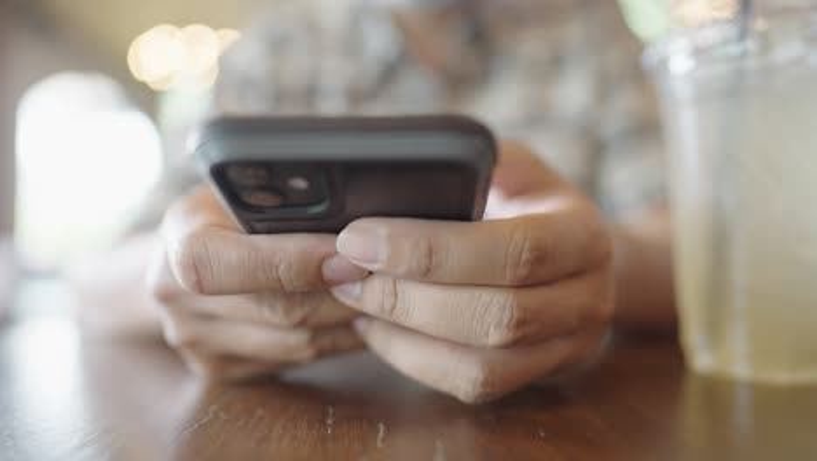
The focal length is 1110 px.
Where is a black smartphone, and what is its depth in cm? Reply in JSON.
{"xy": [344, 168], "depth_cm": 30.2}
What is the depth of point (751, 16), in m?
0.39
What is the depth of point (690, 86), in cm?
40.3
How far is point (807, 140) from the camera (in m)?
0.39
